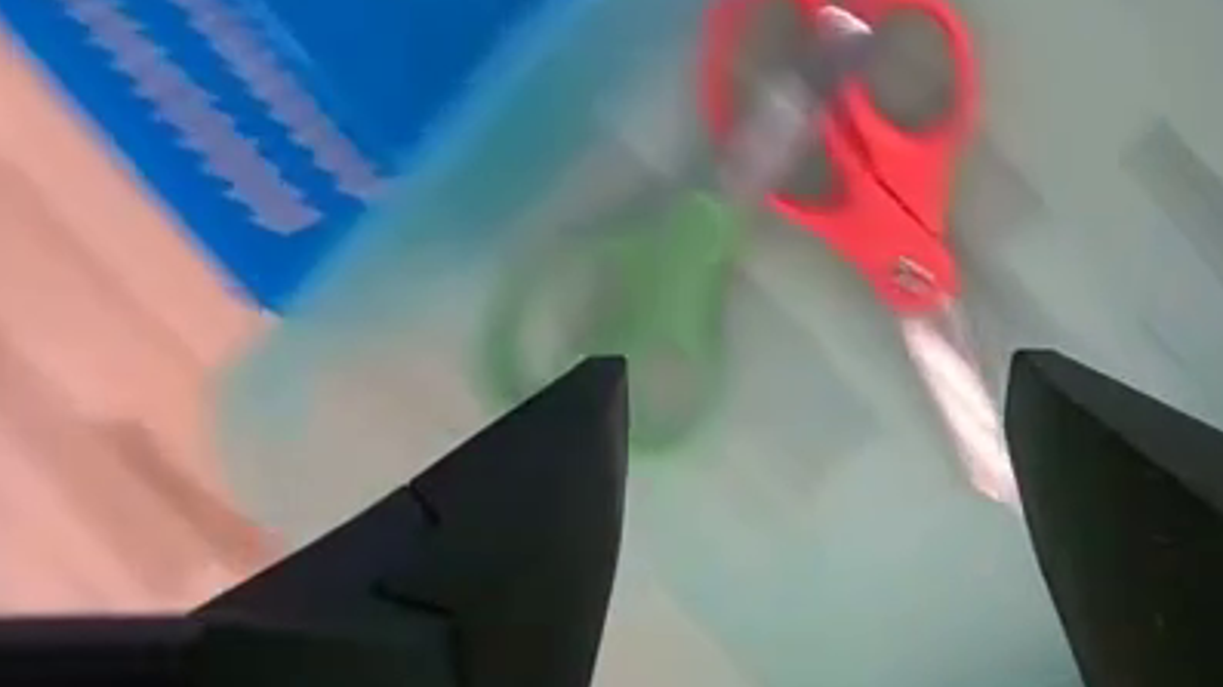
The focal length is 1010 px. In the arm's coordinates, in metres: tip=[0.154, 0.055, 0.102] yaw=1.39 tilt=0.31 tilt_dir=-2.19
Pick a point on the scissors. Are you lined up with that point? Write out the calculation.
Scissors: pixel (879, 223)
Where the gripper would land: (943, 207)
Offset right in the picture ≈ -0.013 m
Offset up in the picture ≈ -0.004 m
Picture right, in the arm's axes = (cos(yaw), sin(yaw)) = (cos(1.39), sin(1.39)) = (0.180, 0.984)
Picture up, in the arm's axes = (-sin(yaw), cos(yaw)) = (-0.984, 0.180)
Move = offset right * picture right + offset up * picture up = -0.013 * (0.180, 0.984) + (-0.004) * (-0.984, 0.180) = (0.002, -0.014) m
Goal = tip + move = (0.154, 0.055) + (0.002, -0.014) = (0.156, 0.041) m
Distance to move = sqrt(0.002^2 + (-0.014)^2) = 0.014 m
Lined up (within 0.02 m)? 0.014 < 0.02, so yes
